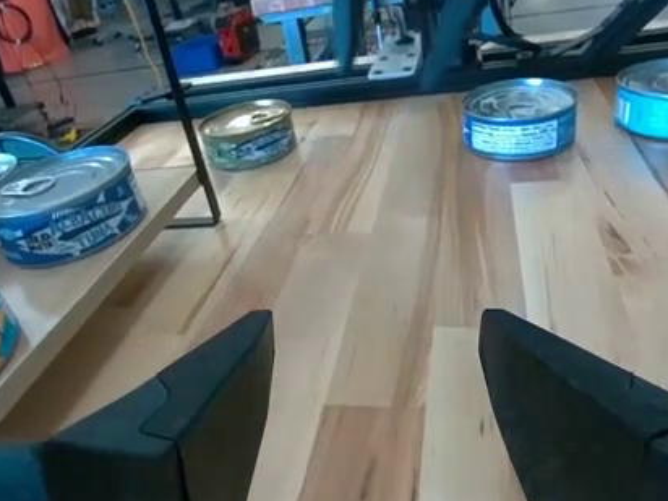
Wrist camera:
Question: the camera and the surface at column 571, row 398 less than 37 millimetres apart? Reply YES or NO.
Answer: NO

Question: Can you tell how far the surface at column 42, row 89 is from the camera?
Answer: 4255 millimetres

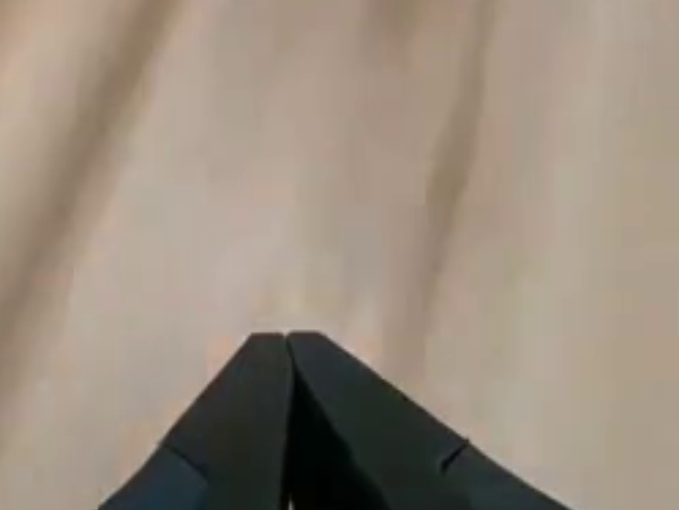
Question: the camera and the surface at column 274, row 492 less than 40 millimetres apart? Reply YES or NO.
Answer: NO

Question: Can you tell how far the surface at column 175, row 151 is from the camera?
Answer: 258 millimetres

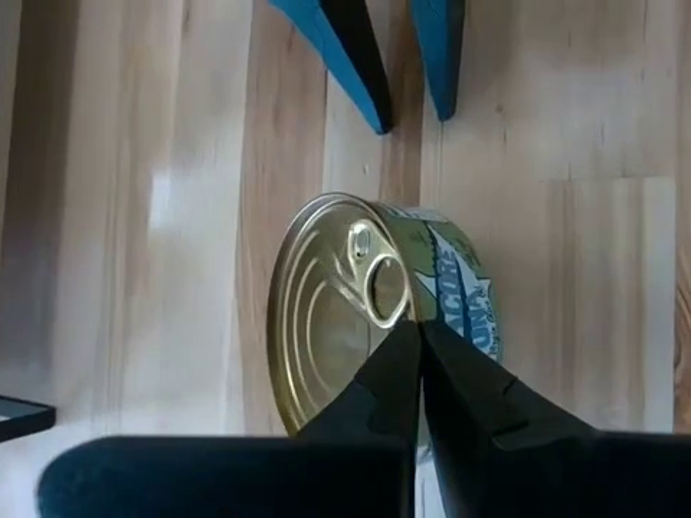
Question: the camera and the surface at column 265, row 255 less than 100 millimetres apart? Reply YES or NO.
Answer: NO

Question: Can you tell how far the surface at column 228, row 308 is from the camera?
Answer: 220 millimetres

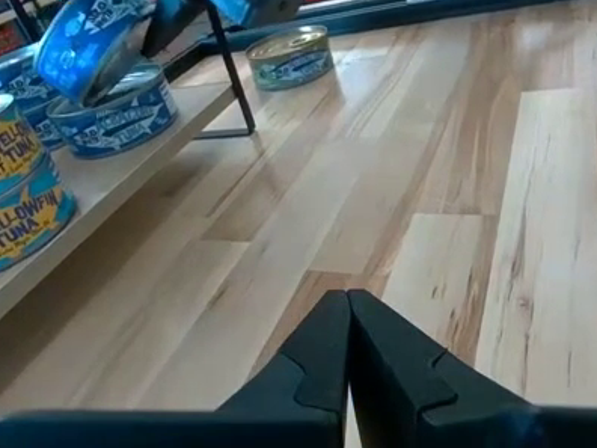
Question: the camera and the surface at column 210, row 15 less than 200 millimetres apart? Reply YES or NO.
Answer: NO

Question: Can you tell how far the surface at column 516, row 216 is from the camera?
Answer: 237 millimetres

